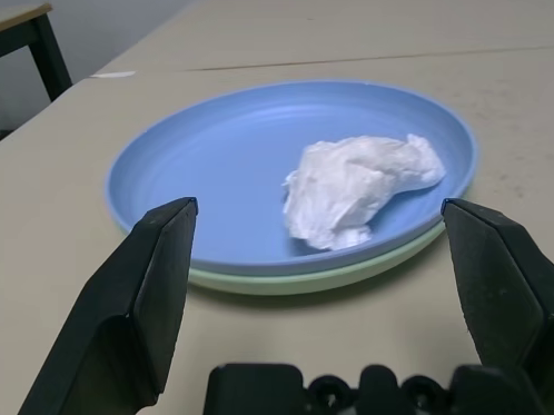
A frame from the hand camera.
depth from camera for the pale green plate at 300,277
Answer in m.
That's 0.172 m.
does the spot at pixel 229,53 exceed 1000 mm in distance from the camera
No.
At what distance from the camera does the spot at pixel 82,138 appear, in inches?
That's 14.5 in.
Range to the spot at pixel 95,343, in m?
The camera is 0.075 m from the spot at pixel 95,343.
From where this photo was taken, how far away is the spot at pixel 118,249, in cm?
Around 9.5 cm.
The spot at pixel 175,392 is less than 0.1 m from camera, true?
No.
